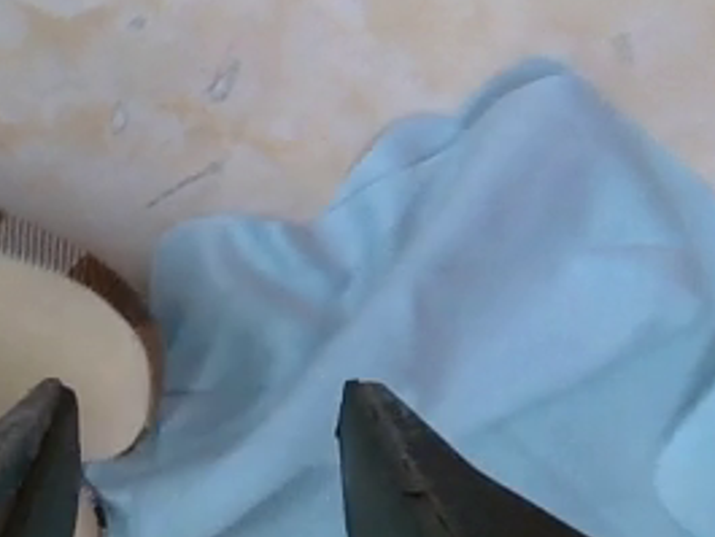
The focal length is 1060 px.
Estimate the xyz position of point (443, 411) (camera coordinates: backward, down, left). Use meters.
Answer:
(-0.223, 0.030, -0.017)

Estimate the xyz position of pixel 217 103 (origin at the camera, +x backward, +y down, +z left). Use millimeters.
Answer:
(-239, -38, 32)

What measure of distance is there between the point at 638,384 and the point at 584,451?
0.061 ft

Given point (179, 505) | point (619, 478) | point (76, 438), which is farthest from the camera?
point (619, 478)

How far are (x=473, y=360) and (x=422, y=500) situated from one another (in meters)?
0.124

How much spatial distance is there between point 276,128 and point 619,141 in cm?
7.5

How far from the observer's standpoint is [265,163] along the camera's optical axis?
0.781ft

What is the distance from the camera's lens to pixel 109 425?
207 millimetres

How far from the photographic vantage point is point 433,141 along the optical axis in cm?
23.9

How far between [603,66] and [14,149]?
135 mm

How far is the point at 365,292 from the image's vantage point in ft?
0.741

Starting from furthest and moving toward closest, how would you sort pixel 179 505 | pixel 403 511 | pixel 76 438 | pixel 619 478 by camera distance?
pixel 619 478
pixel 179 505
pixel 76 438
pixel 403 511

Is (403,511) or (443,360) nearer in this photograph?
(403,511)

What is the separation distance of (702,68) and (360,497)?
16.5 centimetres

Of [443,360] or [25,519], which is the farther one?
[443,360]

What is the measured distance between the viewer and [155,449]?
0.224m

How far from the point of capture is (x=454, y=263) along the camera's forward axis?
0.219 m

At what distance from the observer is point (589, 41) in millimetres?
247

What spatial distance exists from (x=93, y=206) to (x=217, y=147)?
0.031 meters

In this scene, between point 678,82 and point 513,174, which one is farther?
point 678,82

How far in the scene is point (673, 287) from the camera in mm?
233

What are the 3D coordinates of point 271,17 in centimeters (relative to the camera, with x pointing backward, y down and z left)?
(-24.3, -5.8, 2.0)

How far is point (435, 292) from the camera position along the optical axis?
21.6 cm
